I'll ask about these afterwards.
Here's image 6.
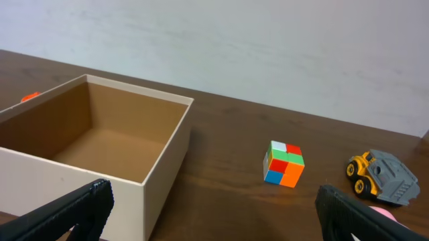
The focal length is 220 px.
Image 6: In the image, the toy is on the right.
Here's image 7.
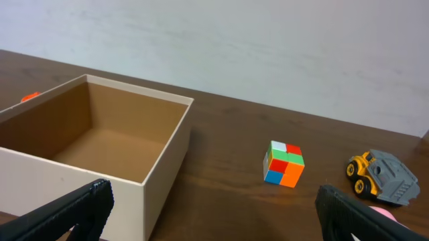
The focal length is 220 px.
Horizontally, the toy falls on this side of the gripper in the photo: right
